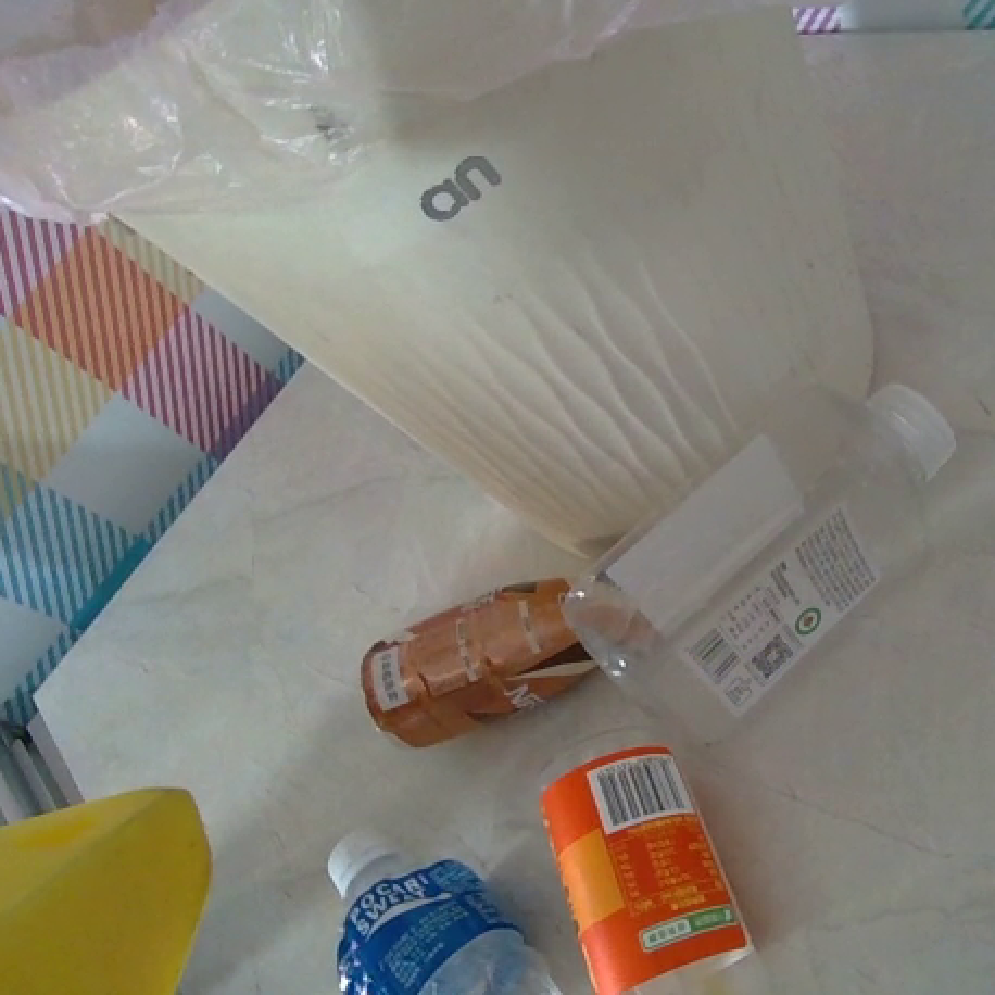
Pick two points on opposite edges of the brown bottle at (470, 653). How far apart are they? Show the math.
Real span: about 5.4 cm
Edge pixels: (453, 608), (495, 718)
Span in the image = sqrt((495 - 453)^2 + (718 - 608)^2) = 118 px
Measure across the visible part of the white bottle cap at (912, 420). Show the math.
Real span: about 3.8 cm
Edge pixels: (886, 386), (944, 462)
Span in the image = sqrt((944 - 886)^2 + (462 - 386)^2) = 96 px
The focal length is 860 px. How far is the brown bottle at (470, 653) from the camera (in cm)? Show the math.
Distance = focal length * real span / span in the image = 860 * 5.4 / 118 = 39.4 cm
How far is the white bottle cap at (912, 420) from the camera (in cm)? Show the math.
Distance = focal length * real span / span in the image = 860 * 3.8 / 96 = 34.0 cm
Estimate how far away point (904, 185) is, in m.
0.48
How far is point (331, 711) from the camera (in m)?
0.48
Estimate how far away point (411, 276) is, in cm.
25.5
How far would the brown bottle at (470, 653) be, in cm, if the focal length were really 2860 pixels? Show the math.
Distance = focal length * real span / span in the image = 2860 * 5.4 / 118 = 130.9 cm
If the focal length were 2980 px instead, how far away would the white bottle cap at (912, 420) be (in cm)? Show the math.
Distance = focal length * real span / span in the image = 2980 * 3.8 / 96 = 118.0 cm
